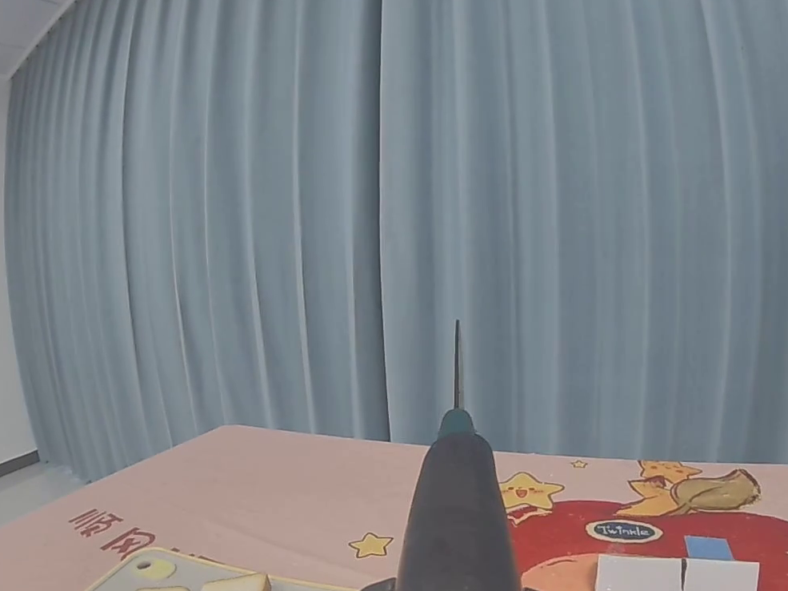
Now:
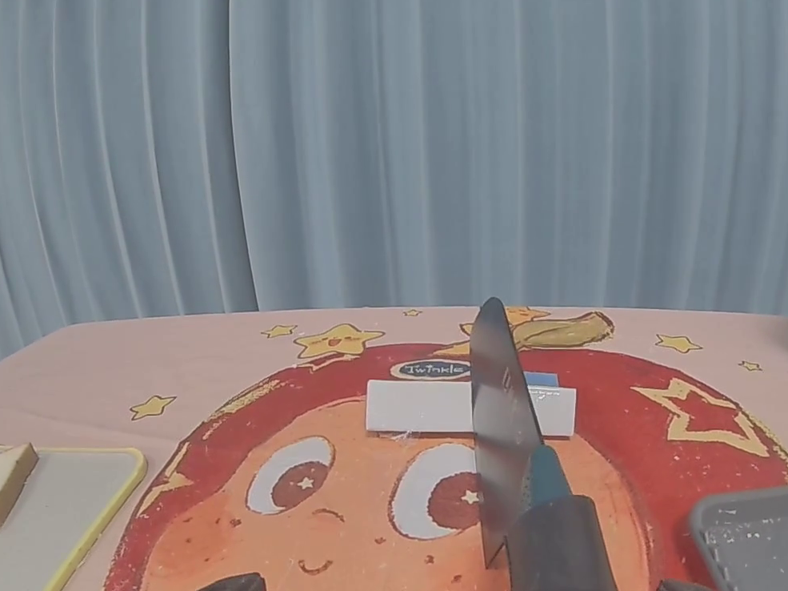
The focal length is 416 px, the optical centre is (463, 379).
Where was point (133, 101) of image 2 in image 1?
[282, 215]
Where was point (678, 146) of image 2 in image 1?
out of view
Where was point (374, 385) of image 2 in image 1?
[603, 558]
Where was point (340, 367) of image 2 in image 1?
[539, 523]
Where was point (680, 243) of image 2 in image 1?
out of view
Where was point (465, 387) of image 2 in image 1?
[675, 564]
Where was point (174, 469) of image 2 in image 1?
out of view
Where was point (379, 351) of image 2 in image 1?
[567, 508]
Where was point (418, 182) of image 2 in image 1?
[550, 318]
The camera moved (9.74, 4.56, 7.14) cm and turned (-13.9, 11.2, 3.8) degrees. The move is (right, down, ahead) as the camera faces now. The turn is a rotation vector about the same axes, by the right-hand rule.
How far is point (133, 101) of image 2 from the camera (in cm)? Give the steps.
Same point in image 1: (282, 215)
Lens distortion: too large to triangulate
Depth by eye ≈ 76.6 cm
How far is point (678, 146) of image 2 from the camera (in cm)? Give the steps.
Same point in image 1: out of view, so can't triangulate
Depth by eye ≈ 74.6 cm
